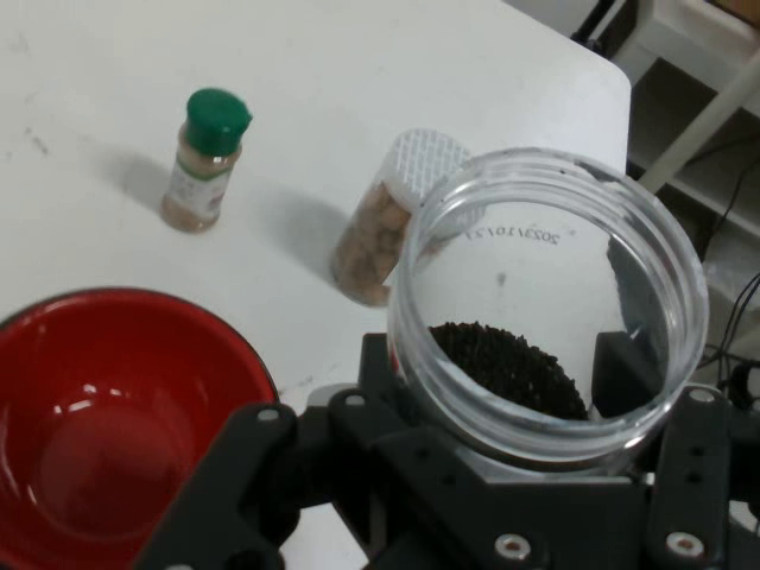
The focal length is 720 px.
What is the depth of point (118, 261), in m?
0.46
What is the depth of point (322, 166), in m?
0.57
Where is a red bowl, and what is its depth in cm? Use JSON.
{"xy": [122, 380], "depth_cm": 40.0}
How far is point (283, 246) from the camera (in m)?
0.51
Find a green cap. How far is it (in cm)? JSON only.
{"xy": [220, 118], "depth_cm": 41.7}
